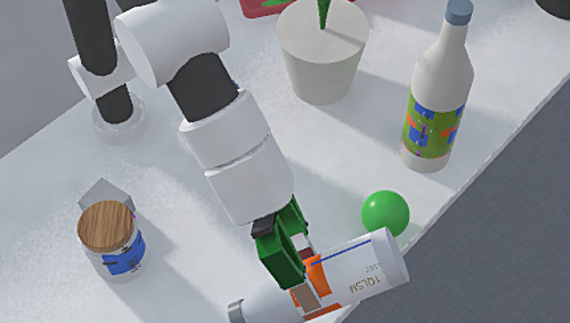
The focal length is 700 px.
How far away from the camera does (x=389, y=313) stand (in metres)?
1.637

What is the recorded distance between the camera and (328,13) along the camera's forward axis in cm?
104.3

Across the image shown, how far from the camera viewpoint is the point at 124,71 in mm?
968

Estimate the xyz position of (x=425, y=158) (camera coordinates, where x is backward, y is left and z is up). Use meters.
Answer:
(-0.999, -0.201, 0.004)

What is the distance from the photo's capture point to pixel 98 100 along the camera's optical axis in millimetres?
1008

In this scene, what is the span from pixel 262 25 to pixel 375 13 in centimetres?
19.8

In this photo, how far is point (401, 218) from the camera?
36.61 inches

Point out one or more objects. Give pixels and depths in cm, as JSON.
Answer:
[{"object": "bottle", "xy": [439, 95], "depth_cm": 87.8}, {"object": "jar", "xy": [113, 241], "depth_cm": 86.3}, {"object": "ball", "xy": [385, 212], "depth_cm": 92.5}]

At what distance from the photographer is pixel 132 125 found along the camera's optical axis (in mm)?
1049

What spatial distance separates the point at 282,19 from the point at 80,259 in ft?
1.486

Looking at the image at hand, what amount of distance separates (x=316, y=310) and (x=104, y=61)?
477 millimetres

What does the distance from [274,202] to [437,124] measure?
412 mm

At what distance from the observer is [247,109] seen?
0.575 m

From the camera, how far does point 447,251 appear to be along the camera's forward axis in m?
1.718

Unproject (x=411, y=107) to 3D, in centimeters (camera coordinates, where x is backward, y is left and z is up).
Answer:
(-93.9, -16.9, 7.3)
